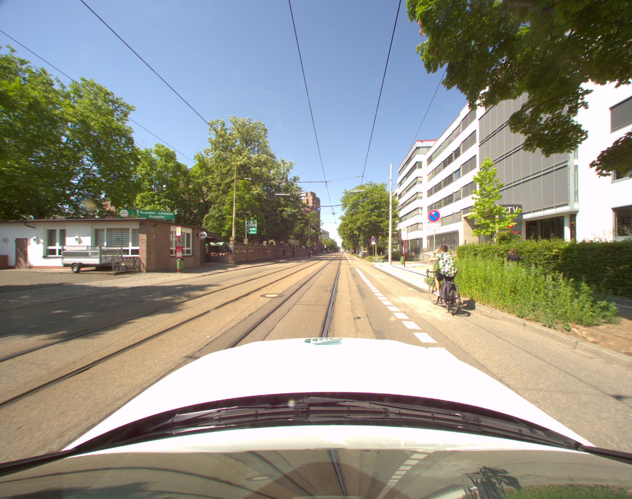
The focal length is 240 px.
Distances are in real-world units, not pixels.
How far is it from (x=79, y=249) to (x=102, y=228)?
221 cm

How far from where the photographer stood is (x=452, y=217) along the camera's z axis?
3615cm

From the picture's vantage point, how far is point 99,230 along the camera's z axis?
52.1 ft

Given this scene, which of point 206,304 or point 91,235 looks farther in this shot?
point 91,235

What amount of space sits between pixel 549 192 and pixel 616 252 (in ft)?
47.4

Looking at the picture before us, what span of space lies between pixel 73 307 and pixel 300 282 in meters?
7.39

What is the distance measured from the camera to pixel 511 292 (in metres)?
6.01

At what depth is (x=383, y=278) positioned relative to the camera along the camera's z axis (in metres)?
13.2

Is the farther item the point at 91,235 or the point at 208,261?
the point at 208,261

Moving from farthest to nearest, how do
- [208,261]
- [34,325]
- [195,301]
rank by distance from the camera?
[208,261] → [195,301] → [34,325]

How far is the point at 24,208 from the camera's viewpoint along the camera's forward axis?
26.3 metres

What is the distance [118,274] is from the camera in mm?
13487

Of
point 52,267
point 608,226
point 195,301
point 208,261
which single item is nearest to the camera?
point 195,301

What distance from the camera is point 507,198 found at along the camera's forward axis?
910 inches

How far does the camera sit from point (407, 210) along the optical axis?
54691 millimetres

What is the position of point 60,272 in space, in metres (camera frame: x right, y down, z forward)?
(-15.09, 1.37, 13.74)

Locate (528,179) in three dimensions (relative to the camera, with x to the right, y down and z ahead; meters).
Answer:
(18.01, -5.88, 20.44)

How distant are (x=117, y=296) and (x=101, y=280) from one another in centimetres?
545

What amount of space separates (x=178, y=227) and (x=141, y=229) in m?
2.07

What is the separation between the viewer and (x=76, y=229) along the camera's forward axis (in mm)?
15644

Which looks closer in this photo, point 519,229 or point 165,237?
point 165,237

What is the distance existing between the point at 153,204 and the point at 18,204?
19.4 metres

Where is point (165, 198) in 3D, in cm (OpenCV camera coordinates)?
(-2811, -896, 4298)
